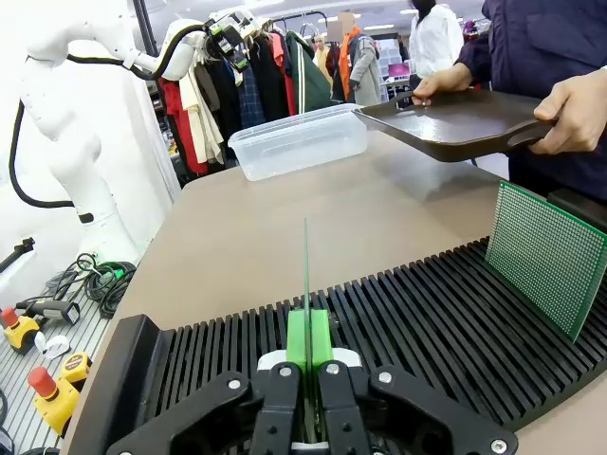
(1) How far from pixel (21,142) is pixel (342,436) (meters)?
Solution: 2.344 meters.
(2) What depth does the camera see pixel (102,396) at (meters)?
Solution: 0.196 meters.
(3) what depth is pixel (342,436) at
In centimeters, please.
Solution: 7.7 centimeters.
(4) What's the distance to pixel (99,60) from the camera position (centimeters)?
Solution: 74.7 centimeters.
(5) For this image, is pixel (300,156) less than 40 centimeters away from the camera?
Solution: No.
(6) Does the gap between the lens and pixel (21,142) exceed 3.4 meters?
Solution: No.
